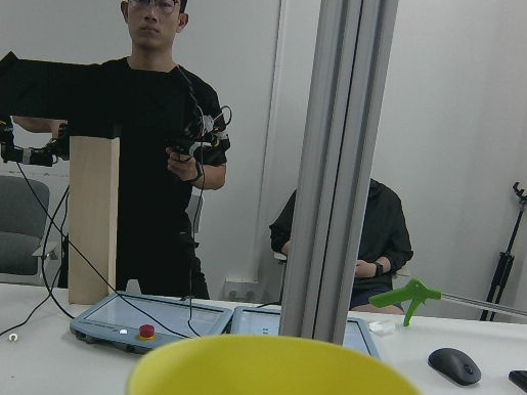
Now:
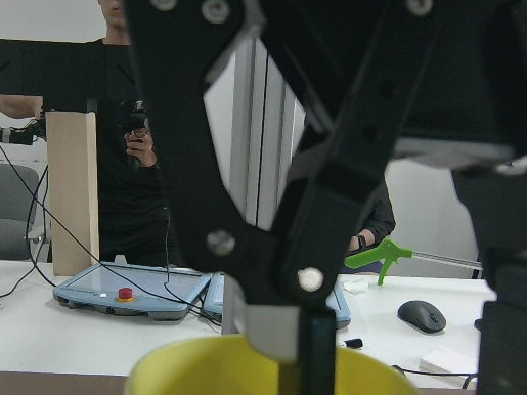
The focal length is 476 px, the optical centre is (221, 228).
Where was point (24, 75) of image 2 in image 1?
[49, 97]
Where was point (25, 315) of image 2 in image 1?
[40, 350]
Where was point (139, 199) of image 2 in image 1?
[156, 223]
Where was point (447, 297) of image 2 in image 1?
[479, 344]
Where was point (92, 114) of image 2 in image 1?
[117, 139]
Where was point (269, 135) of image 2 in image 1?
[337, 199]
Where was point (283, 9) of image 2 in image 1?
out of view
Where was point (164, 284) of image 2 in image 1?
[187, 322]
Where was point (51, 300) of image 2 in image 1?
[67, 333]
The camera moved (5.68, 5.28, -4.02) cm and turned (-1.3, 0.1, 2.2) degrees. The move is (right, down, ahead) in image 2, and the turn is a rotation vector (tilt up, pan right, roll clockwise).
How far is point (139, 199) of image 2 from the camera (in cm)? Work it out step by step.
Match in image 1: (156, 223)
Lens distortion: small
With the camera's turn undone = (156, 223) rotated by (1.3, -0.1, -2.2) degrees = (155, 215)
Parallax in x = 155 - 139 = 16 px
Pixels from centre = 155 - 221 = -66 px
Depth = (focal length · move right - pixels from centre · move ahead) / parallax = (476 · 5.68 - (-66) · (-4.02)) / 16 = (2703.68 - 265.32) / 16 = 2438.36 / 16 = 152.4 cm
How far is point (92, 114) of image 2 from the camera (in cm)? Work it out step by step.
Match in image 1: (117, 139)
Lens distortion: small
With the camera's turn undone = (117, 139) rotated by (1.3, -0.1, -2.2) degrees = (112, 132)
Parallax in x = 112 - 92 = 20 px
Pixels from centre = 112 - 221 = -109 px
Depth = (focal length · move right - pixels from centre · move ahead) / parallax = (476 · 5.68 - (-109) · (-4.02)) / 20 = (2703.68 - 438.18) / 20 = 2265.5 / 20 = 113.3 cm
